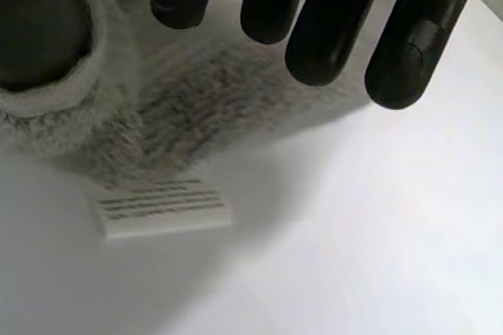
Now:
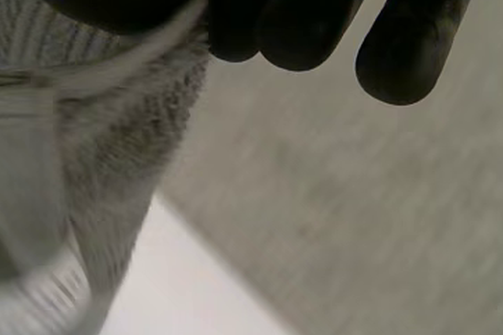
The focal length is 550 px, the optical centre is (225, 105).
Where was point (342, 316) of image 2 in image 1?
out of view
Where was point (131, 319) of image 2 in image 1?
[493, 95]
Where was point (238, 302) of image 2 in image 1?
out of view
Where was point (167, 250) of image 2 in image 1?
[497, 44]
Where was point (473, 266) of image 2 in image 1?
out of view
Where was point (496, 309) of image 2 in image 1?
out of view
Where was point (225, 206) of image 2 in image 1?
out of view
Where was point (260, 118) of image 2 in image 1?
out of view
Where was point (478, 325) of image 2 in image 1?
out of view
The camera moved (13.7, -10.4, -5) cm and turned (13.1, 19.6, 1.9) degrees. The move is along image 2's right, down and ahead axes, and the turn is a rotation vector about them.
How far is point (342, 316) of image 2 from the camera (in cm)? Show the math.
Same point in image 1: out of view, so can't triangulate
Depth by eye ≈ 67.5 cm
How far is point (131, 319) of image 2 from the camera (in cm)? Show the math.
Same point in image 1: (493, 95)
Lens distortion: small
With the camera's turn undone = (493, 95) rotated by (-13.1, -19.6, -1.9) degrees = (290, 213)
Parallax in x = 290 - 131 = 159 px
Pixels from centre = 290 - 225 = 65 px
Depth = (focal length * move right - pixels from centre * move ahead) / parallax = (550 * 13.7 - 65 * (-5)) / 159 = (7535 - (-325)) / 159 = 7860 / 159 = 49.4 cm
